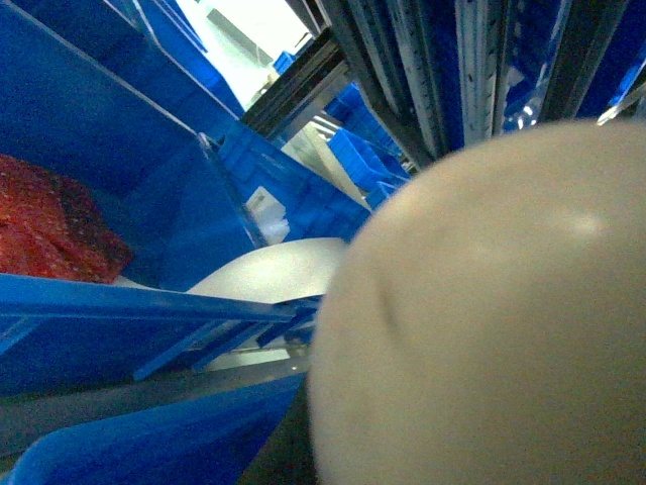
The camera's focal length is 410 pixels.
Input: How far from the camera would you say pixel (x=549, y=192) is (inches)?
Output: The depth of pixel (x=549, y=192) is 2.4 inches.
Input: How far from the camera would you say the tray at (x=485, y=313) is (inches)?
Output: The depth of the tray at (x=485, y=313) is 2.3 inches.
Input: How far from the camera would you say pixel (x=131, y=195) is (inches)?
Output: The depth of pixel (x=131, y=195) is 25.4 inches.
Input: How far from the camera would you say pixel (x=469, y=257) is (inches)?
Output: The depth of pixel (x=469, y=257) is 2.4 inches.
